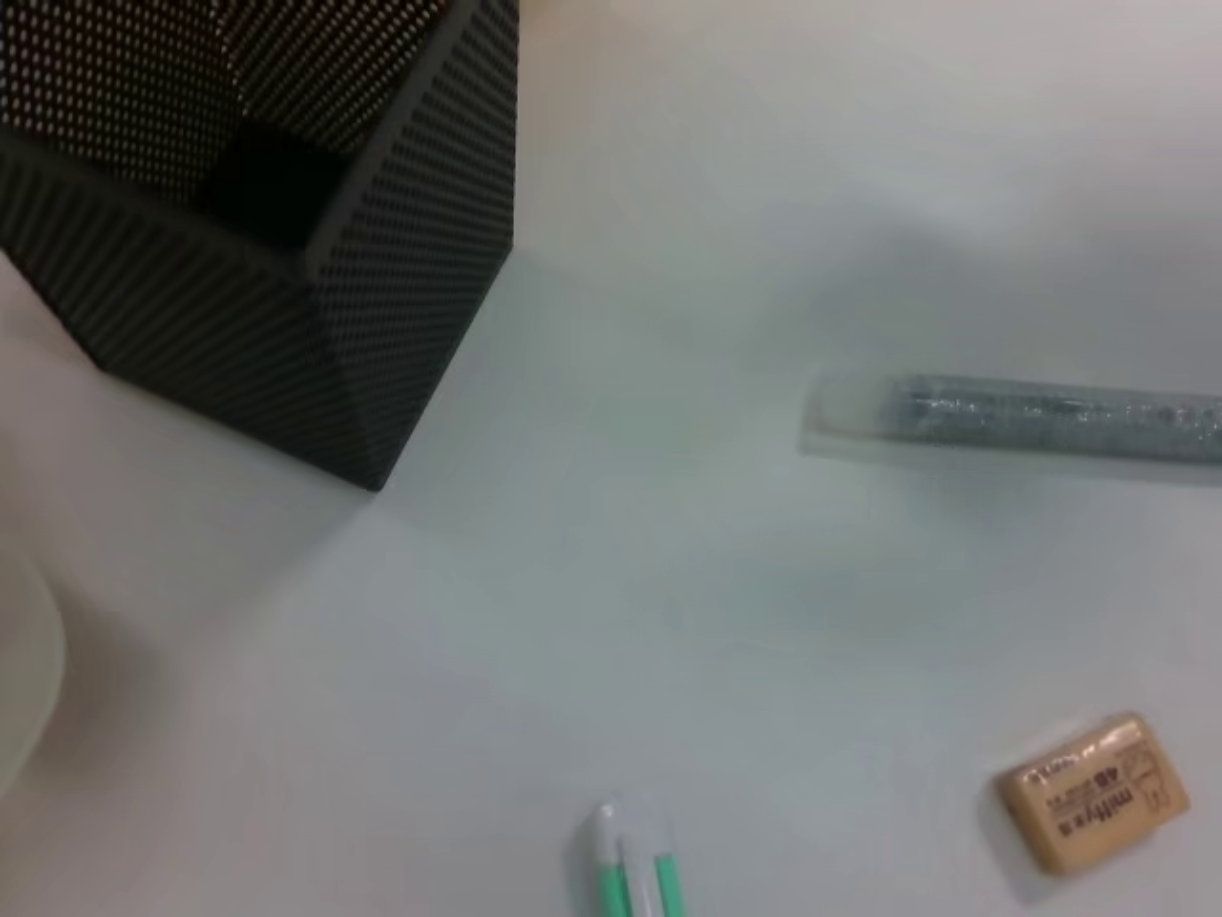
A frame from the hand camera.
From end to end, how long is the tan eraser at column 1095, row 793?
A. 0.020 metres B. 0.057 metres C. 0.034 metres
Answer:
C.
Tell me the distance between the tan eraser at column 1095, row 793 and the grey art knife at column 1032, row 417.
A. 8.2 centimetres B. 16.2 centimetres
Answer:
A.
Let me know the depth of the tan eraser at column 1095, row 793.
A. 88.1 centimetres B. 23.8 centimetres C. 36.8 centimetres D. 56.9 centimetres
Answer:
B.
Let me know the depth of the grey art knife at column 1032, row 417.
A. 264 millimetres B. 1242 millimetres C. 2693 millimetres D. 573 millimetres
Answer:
A.
